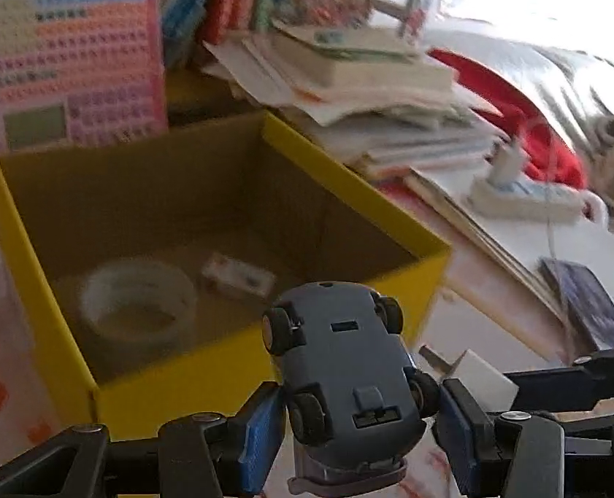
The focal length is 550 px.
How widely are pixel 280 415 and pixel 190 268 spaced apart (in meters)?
0.33

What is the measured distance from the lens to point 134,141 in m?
0.39

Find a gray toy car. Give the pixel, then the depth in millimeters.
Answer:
(346, 368), 145 millimeters

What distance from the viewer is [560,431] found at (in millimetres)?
89

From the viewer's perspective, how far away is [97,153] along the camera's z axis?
37.4cm

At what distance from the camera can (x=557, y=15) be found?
160.8 centimetres

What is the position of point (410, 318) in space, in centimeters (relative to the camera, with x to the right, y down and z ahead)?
(6.9, 4.7, 36.2)

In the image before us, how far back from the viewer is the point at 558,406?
0.652 feet

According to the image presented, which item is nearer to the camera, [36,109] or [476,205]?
[36,109]

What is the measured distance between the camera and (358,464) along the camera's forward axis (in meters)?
0.13

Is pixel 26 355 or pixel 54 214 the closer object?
pixel 26 355

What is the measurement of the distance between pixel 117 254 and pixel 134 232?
0.02m

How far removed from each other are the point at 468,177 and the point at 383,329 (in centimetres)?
57.9

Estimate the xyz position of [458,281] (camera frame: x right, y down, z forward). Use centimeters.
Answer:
(14.8, 3.1, 52.1)

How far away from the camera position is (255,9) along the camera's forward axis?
78.0 centimetres

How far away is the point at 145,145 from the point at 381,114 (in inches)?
13.22

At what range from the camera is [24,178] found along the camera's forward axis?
1.131 feet

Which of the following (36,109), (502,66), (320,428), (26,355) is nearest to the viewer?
(320,428)
